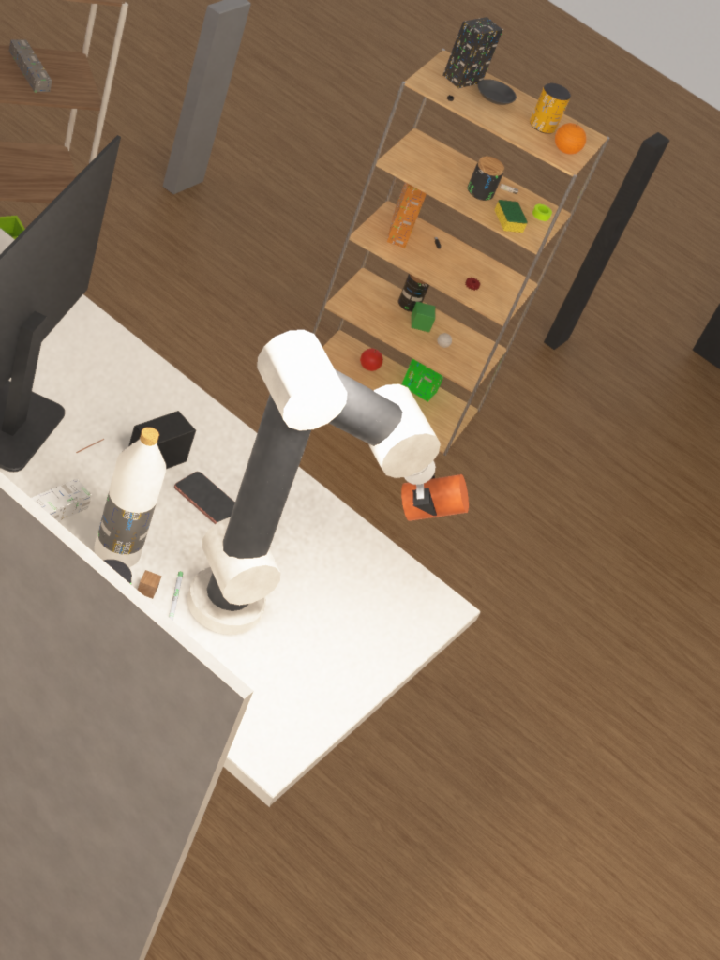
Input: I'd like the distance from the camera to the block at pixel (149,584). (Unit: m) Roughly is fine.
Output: 2.8 m
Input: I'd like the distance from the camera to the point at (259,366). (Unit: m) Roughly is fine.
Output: 2.5 m
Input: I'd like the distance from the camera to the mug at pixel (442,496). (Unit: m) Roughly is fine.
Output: 2.8 m
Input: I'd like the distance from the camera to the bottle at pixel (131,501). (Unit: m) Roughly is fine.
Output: 2.7 m
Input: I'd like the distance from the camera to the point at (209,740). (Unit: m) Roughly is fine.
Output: 2.1 m
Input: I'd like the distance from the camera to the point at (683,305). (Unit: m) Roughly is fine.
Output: 5.5 m
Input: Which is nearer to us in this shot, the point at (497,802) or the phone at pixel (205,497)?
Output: The phone at pixel (205,497)
